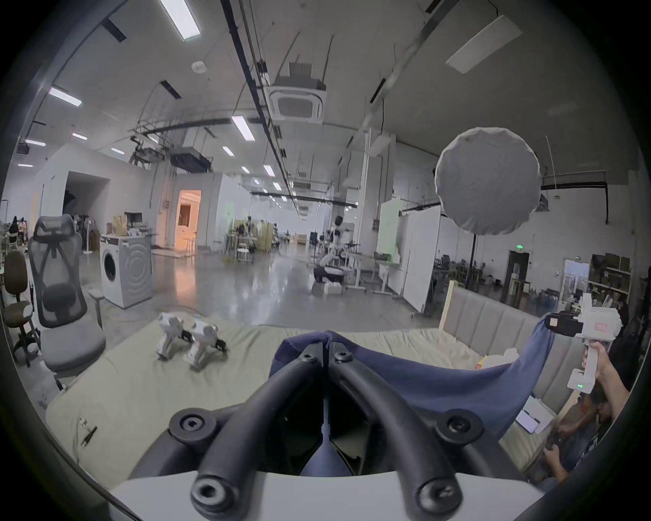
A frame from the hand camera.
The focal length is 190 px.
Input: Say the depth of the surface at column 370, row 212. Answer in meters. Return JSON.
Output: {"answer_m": 6.08}
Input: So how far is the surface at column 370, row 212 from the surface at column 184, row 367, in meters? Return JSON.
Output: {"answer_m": 6.21}
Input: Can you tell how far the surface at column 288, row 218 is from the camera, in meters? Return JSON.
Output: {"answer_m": 7.58}
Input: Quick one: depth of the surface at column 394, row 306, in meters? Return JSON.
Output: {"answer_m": 3.31}
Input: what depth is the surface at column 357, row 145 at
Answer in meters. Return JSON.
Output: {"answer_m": 6.33}
